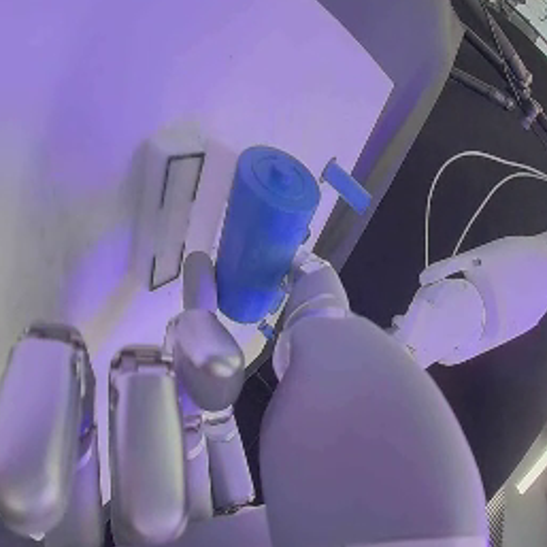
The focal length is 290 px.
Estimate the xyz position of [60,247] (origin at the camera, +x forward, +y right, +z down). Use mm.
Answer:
(87, -76, -10)

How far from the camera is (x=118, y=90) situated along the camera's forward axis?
79 mm

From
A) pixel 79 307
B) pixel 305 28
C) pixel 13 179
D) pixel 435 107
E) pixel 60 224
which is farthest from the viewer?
pixel 435 107

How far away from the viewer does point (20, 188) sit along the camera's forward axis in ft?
0.213

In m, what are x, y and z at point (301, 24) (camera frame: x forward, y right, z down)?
(0.129, 0.015, -0.101)

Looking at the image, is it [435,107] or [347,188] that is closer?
[347,188]

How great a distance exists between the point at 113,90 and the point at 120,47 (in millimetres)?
11

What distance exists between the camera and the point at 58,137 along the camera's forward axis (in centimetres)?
6.9

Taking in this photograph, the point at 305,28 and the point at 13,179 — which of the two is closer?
the point at 13,179

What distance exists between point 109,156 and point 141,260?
0.043 metres

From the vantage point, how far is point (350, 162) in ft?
0.985

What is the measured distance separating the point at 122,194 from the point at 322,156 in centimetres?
17.3

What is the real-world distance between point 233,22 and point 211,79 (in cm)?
2.0

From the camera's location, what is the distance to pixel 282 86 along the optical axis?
0.479 ft

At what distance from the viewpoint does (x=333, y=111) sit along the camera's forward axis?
8.19 inches

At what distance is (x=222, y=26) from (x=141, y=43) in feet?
0.112

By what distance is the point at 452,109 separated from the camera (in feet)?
1.827

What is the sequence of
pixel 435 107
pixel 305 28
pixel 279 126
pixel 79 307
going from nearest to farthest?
1. pixel 79 307
2. pixel 305 28
3. pixel 279 126
4. pixel 435 107

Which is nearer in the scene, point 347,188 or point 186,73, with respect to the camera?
point 186,73

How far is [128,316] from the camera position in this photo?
0.141m

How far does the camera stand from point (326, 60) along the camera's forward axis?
16.4cm

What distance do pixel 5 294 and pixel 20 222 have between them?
22 mm

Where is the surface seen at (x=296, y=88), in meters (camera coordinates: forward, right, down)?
(0.157, 0.014, -0.085)
